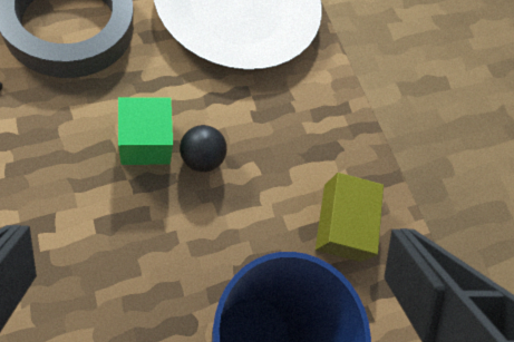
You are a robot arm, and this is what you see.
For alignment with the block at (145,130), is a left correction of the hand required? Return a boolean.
true
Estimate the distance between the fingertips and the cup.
approximately 9.1 inches
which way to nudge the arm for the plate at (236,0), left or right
right
